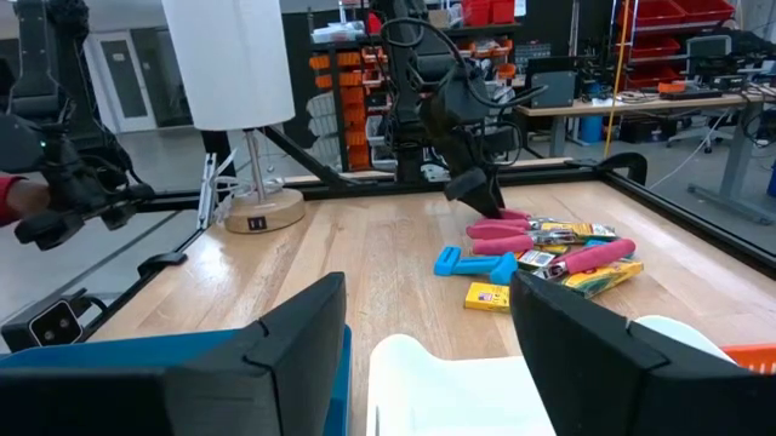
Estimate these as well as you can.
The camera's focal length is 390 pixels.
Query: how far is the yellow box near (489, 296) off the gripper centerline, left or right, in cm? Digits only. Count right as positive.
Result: 9.1
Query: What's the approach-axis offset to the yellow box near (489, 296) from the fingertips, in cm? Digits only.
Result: 25.4
